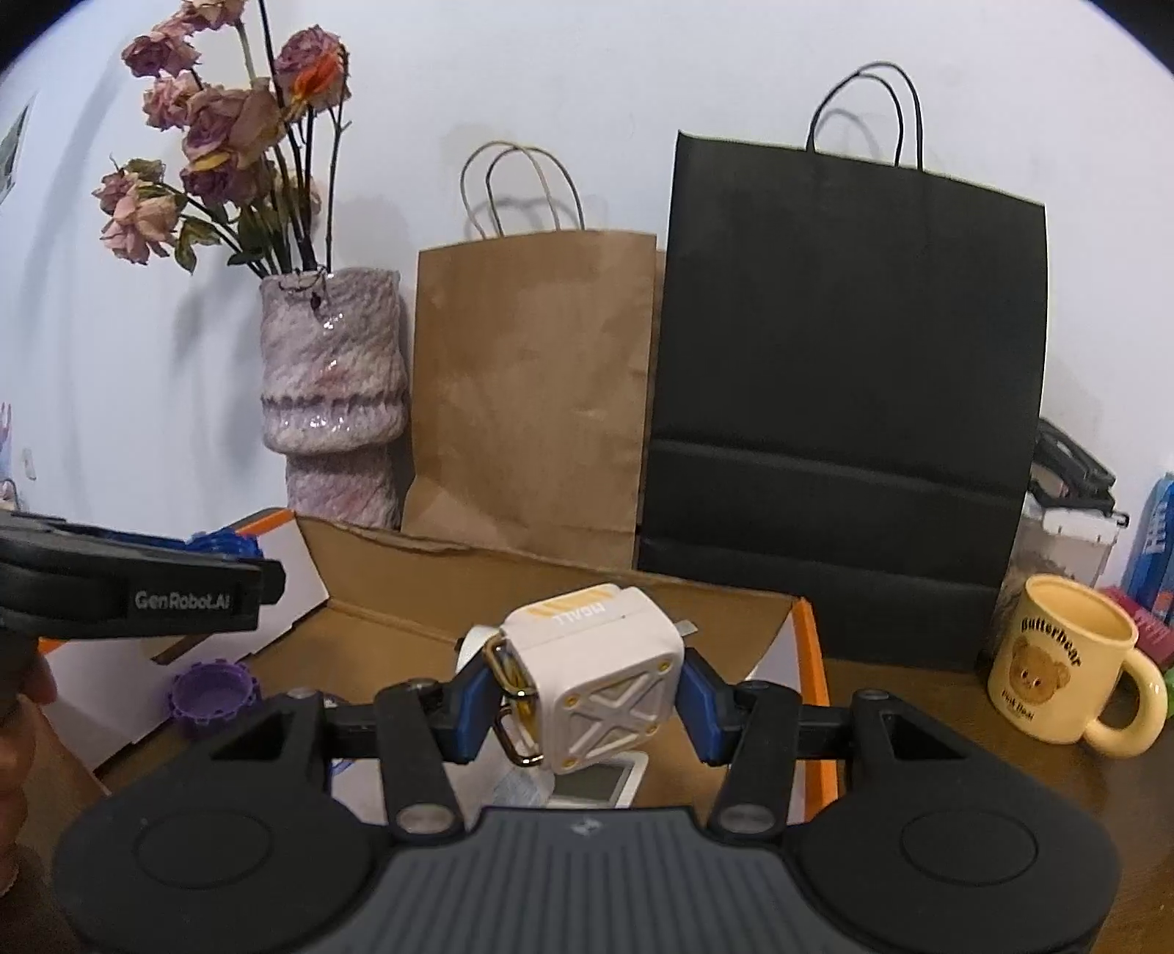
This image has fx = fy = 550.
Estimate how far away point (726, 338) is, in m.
0.304
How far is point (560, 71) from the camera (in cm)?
35.0
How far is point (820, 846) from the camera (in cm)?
4.9
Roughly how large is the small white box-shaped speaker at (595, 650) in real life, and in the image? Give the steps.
Real size ≈ 4.3 cm
Opposite edges: (578, 592), (626, 749)
Size in pixels = √((626 - 578)² + (749 - 592)²) = 164 px
